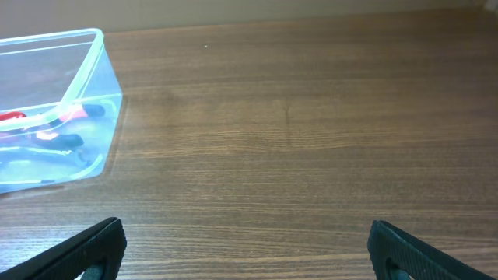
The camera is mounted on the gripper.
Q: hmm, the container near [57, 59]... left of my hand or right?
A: left
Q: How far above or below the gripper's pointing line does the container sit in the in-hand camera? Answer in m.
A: up: 0.029
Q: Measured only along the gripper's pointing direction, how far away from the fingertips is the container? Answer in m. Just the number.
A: 0.282
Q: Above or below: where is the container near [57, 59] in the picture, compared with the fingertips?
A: above
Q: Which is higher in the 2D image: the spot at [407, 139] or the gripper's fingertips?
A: the spot at [407, 139]
